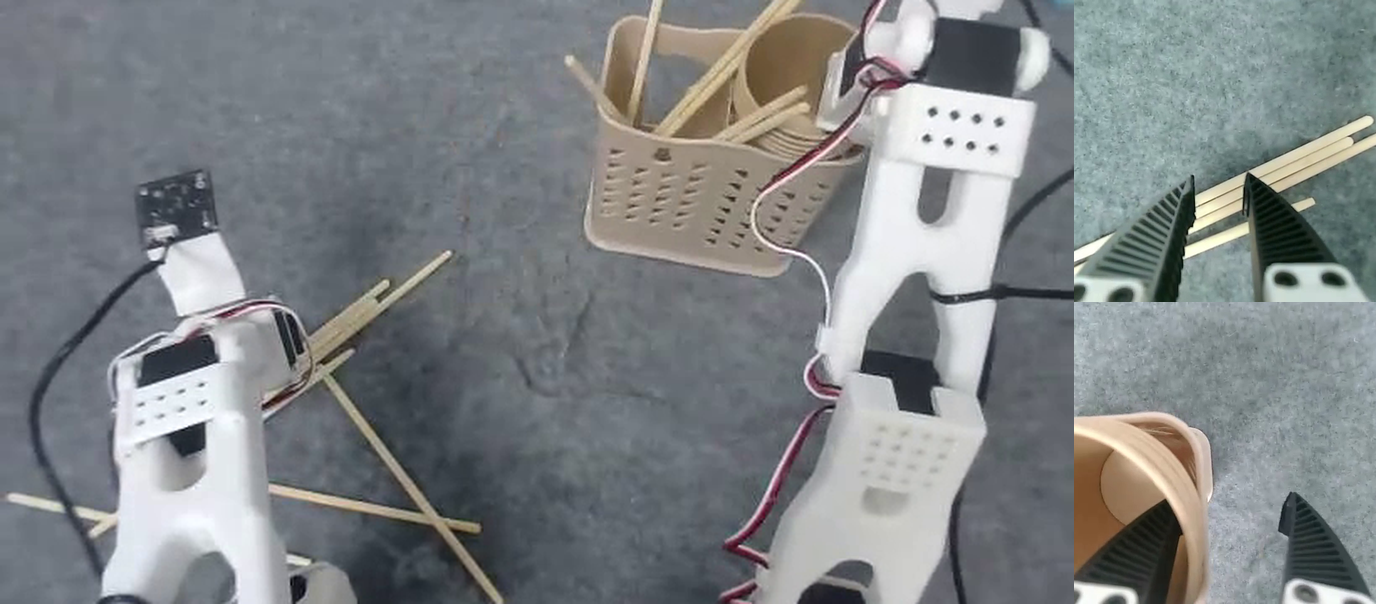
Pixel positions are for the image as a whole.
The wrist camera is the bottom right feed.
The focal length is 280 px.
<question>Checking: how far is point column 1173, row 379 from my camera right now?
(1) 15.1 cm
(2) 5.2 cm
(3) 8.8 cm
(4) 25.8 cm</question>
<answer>(4) 25.8 cm</answer>
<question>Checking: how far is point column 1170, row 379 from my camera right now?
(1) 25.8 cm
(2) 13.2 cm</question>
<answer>(1) 25.8 cm</answer>
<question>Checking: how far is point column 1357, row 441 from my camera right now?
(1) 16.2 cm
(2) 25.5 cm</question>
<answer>(2) 25.5 cm</answer>
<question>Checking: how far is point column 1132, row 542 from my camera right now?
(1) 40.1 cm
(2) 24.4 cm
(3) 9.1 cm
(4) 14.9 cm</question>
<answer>(3) 9.1 cm</answer>
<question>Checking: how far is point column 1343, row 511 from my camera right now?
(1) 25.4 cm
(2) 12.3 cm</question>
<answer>(1) 25.4 cm</answer>
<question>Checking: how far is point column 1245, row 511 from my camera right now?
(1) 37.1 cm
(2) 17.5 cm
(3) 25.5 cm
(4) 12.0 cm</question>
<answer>(3) 25.5 cm</answer>
